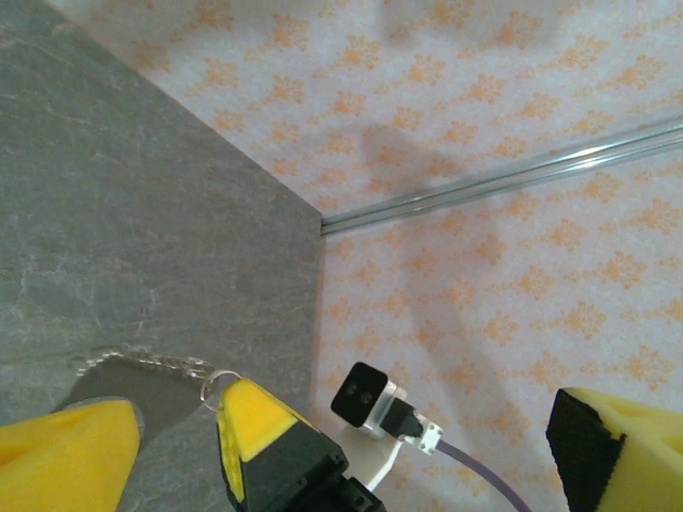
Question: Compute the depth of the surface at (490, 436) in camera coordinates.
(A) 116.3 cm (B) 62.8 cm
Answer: B

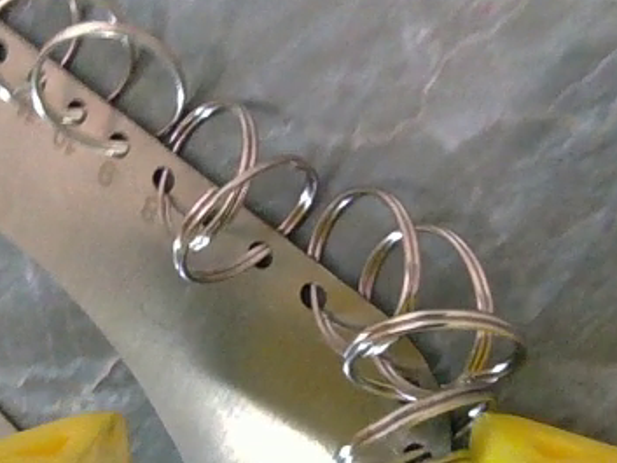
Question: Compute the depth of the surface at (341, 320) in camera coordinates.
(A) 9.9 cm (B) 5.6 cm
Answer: A

